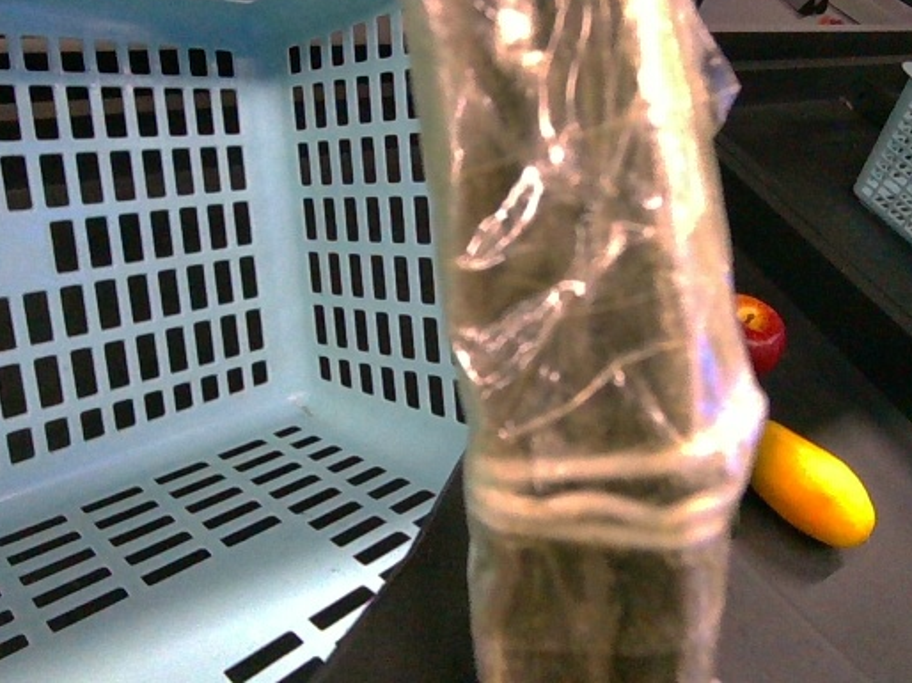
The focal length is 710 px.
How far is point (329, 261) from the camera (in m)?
0.36
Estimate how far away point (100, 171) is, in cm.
29.5
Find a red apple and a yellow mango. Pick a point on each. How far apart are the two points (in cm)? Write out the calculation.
Red apple: pixel (767, 337), depth ~ 68.4 cm
Yellow mango: pixel (802, 479), depth ~ 57.3 cm
Difference across the image ~ 10.6 cm
Depth difference = 68.4 - 57.3 = 11.1 cm
Distance = sqrt(difference across the image**2 + depth difference**2) = sqrt(10.6**2 + 11.1**2) = 15.3 cm
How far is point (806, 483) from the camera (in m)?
0.57
